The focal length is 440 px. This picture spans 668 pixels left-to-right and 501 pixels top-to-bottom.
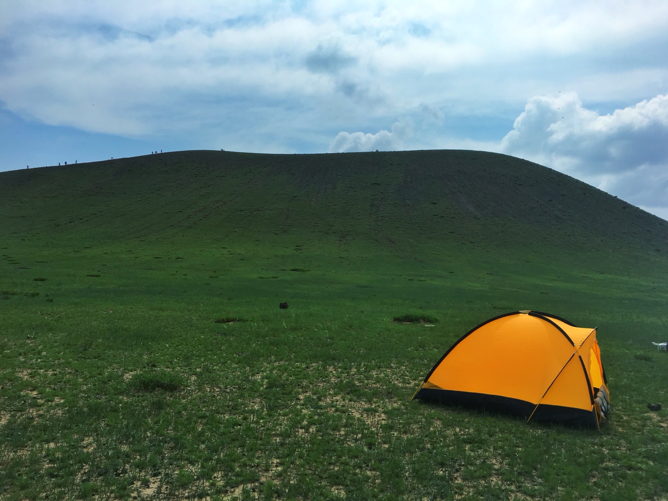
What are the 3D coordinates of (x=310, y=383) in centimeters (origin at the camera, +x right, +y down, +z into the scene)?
(-80, 446, 1481)

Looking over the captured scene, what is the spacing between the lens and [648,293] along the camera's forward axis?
151ft

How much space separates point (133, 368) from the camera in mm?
15648

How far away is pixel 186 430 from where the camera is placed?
34.9ft

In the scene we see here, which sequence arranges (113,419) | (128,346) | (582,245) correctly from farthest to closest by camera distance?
(582,245) → (128,346) → (113,419)

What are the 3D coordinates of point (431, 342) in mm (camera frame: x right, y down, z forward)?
(4646, 4397, 21109)

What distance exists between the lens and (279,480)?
8.59 metres

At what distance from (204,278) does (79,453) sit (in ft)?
116

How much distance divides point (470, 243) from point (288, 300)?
5045 cm

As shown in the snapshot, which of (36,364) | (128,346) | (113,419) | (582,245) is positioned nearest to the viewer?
(113,419)

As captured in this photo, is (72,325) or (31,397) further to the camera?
(72,325)

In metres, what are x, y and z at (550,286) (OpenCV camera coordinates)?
(23.95, 3.95, 49.12)

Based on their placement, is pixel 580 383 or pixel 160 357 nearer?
pixel 580 383

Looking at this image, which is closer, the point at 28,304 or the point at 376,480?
the point at 376,480

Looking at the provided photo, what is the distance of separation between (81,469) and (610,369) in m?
18.1

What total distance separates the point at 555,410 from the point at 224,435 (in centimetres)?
859

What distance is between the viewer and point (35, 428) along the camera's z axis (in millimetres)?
10438

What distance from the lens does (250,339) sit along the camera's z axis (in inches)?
813

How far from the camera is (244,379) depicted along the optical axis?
14.8 meters

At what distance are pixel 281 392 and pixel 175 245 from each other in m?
58.1

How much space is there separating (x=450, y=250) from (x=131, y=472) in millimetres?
67109

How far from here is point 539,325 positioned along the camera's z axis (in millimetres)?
13320

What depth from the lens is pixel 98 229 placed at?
248 feet
